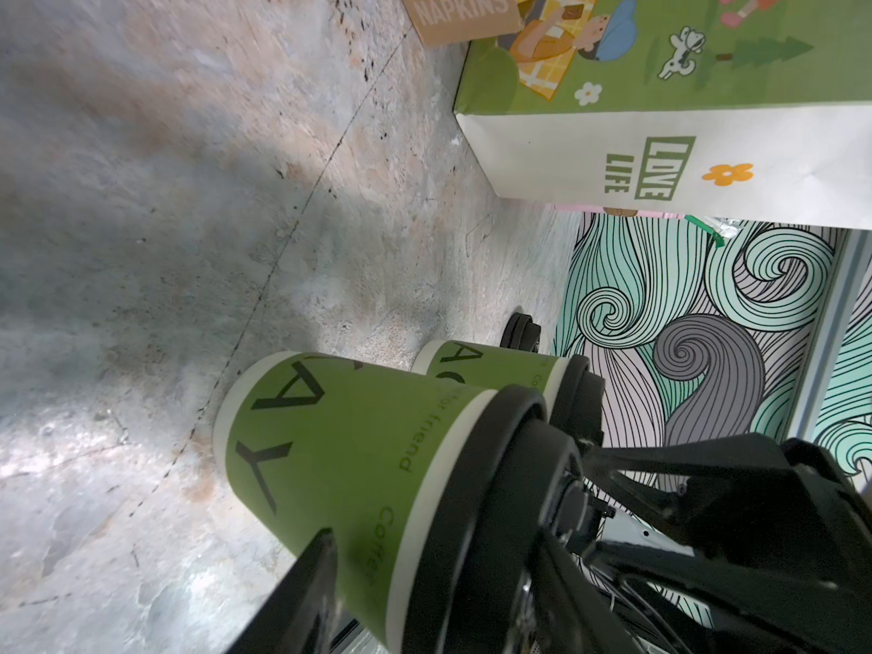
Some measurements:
Relative to my fingers, the cardboard box @ (448, 21) is on my right.
Only counting the approach direction, the cardboard box @ (448, 21) is forward of the fingertip plane by 6.6 inches.
For the fingers to point right at the cardboard box @ (448, 21), the wrist-cam view says move up.
